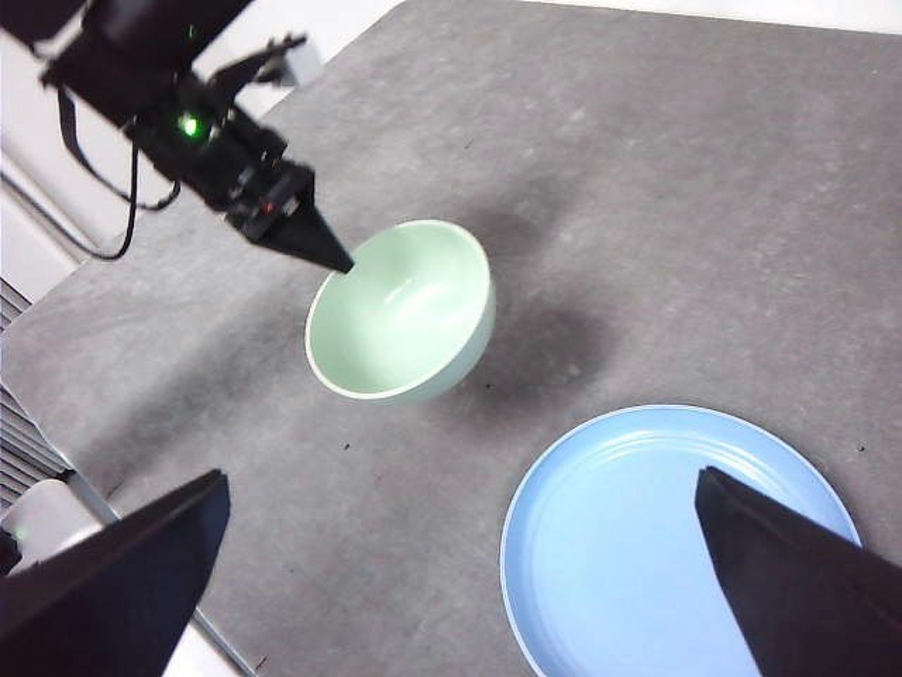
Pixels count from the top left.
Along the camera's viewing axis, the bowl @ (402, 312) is 0.486 metres out.
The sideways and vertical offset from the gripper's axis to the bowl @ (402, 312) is 0.046 metres left and 0.087 metres down.
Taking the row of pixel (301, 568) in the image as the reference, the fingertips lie above it.
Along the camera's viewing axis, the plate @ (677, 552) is 0.389 metres out.
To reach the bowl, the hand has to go left.
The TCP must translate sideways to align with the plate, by 0.131 metres right.
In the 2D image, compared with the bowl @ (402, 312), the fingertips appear lower.
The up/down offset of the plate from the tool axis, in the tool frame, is 0.191 metres down.
